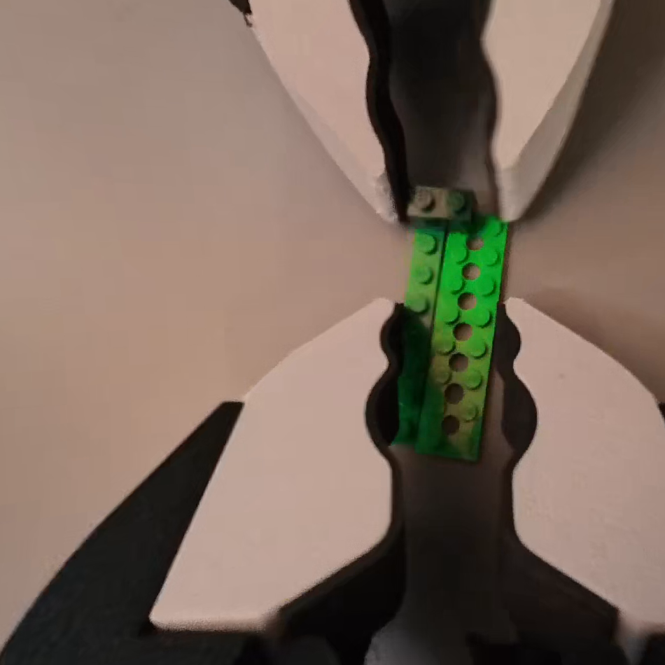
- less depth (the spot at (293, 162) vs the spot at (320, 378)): the spot at (320, 378)
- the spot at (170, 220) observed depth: 18 cm
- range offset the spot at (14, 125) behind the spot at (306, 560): 13 cm
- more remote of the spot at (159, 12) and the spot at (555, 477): the spot at (159, 12)
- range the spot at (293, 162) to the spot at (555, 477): 12 cm
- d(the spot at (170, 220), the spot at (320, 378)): 9 cm
